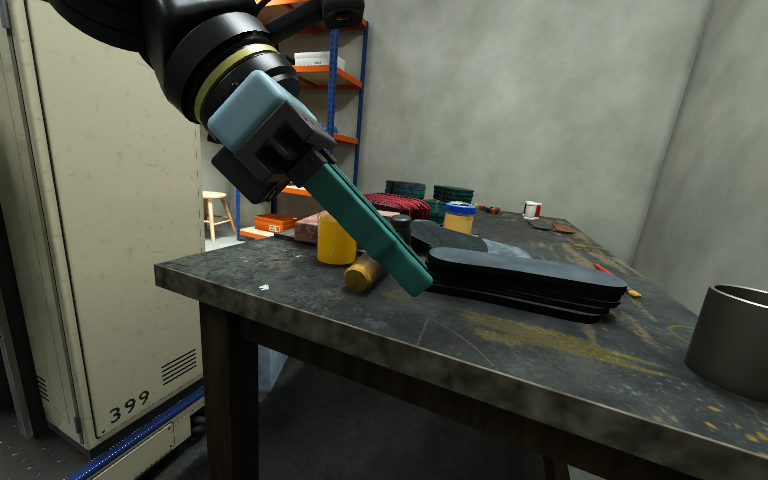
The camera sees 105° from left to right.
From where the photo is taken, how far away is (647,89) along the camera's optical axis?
5.726ft

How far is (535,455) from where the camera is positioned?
0.846 m

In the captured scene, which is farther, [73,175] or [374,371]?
[73,175]

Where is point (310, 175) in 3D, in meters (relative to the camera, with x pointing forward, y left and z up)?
(0.168, 0.041, 0.036)

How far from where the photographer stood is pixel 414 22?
2.159 meters

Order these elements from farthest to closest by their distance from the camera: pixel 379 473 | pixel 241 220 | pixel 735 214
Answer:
pixel 241 220 > pixel 735 214 > pixel 379 473

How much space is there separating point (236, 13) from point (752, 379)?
434mm

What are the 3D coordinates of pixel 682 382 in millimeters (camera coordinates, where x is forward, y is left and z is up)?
(249, -248, -119)

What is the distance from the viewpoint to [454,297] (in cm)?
37.3

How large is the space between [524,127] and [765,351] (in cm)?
208.7

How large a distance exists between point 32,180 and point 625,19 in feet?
8.498

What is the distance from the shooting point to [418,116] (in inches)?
89.40

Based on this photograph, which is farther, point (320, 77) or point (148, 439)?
point (320, 77)

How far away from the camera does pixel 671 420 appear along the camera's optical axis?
205 millimetres

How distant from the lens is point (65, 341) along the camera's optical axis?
502mm

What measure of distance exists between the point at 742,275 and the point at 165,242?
1.778 meters

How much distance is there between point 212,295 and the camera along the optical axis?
1.152ft

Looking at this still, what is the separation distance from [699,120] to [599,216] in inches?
25.95

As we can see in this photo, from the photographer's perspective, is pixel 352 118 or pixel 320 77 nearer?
pixel 320 77

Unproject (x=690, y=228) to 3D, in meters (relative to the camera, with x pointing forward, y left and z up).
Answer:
(1.399, -1.435, 0.054)

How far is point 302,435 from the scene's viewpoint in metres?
0.837

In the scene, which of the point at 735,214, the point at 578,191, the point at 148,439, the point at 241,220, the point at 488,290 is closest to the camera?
the point at 488,290

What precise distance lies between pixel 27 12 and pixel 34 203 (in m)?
0.256
